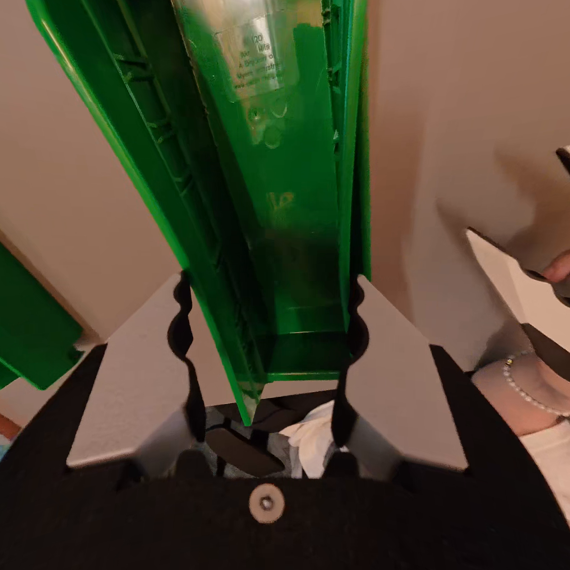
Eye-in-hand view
### How much further away from here is point (552, 191) than point (482, 401), in centimetres? Just the number.
20.6

### How much further away from here is point (72, 327) than point (384, 226), in centimetres? Just the number.
6.8

### How much further away from here is point (516, 213) than point (208, 234), in centimetres? Just the number.
13.4

### What's the range from the camera to point (358, 482), in centimetres? Just the number.
5.1

### Measure how far point (358, 482) and point (482, 401) are from each other. (in centimetres) Just the number.
4.3

